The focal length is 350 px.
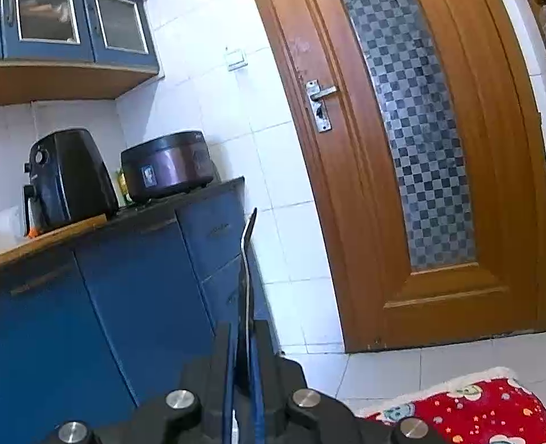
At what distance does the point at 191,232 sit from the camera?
1.036m

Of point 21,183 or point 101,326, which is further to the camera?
point 21,183

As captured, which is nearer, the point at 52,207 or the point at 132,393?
the point at 132,393

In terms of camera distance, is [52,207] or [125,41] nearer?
[52,207]

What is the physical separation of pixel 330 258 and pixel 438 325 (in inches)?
19.57

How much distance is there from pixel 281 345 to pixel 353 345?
32.4 centimetres

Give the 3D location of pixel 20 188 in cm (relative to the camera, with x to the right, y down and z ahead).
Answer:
(-86.1, -13.0, 97.0)

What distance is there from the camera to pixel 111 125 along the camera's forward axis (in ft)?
4.661

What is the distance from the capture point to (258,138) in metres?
1.280

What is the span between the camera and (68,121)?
1.194m

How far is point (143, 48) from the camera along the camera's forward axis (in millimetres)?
1244

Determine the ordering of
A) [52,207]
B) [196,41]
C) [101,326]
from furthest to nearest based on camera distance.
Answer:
1. [196,41]
2. [52,207]
3. [101,326]

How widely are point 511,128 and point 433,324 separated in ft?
2.483

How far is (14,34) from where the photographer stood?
27.46 inches

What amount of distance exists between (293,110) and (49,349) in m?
1.027

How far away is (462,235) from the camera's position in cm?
108.8

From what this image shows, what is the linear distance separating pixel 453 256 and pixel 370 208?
34.9cm

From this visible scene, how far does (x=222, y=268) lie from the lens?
116.1 centimetres

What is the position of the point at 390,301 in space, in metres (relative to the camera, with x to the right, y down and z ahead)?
(0.439, 0.287, 1.225)

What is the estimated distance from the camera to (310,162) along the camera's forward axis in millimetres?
1204

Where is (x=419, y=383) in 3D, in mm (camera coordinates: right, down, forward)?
(523, 545, 1045)

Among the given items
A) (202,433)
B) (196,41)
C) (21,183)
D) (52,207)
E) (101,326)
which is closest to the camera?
(202,433)
